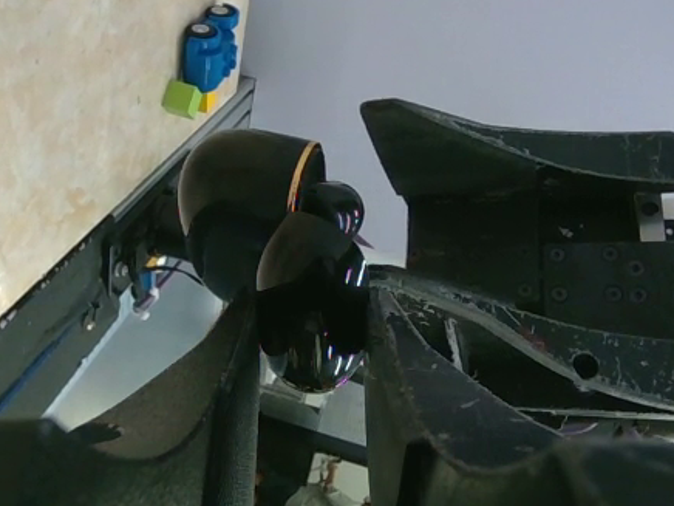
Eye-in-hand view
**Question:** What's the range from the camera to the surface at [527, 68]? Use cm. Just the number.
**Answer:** 79.6

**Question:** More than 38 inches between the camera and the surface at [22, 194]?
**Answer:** No

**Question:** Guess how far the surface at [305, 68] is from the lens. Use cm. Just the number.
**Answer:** 85.3

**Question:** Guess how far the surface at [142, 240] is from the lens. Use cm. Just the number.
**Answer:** 60.8

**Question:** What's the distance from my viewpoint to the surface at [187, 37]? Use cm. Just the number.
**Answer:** 59.4

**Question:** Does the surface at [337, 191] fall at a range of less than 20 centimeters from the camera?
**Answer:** Yes

